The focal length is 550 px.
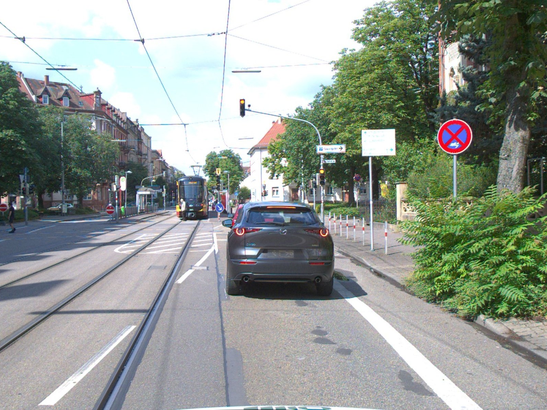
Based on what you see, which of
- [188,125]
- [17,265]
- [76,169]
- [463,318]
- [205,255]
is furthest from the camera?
[76,169]

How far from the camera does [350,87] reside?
36.4 m

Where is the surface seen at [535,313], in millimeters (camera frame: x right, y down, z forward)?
(3419, 1359, 7326)

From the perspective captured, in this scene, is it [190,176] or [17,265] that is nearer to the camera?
[17,265]

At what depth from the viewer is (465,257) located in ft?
27.8

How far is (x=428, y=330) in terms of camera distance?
6.85 m

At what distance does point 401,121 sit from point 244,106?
12.6 metres

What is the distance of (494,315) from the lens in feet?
24.4

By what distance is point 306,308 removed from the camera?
27.4 feet

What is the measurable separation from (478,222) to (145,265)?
783 cm

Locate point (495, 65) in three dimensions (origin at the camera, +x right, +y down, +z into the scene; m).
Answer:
(3.53, -2.11, 8.85)

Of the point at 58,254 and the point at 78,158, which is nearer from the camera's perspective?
the point at 58,254

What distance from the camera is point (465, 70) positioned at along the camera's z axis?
15774 mm

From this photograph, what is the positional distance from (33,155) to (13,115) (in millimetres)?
3807

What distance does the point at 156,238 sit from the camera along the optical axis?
23239 millimetres

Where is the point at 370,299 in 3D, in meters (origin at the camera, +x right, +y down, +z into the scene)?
(1.60, 1.48, 9.14)

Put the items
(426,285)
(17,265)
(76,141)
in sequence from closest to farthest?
(426,285)
(17,265)
(76,141)

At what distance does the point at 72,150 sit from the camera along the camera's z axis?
63.9 metres

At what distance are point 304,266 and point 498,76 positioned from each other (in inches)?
170

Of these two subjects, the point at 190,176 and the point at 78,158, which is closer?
the point at 190,176

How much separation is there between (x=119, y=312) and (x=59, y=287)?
2889 mm

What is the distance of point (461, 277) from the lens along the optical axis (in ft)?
27.9

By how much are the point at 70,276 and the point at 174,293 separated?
334 cm
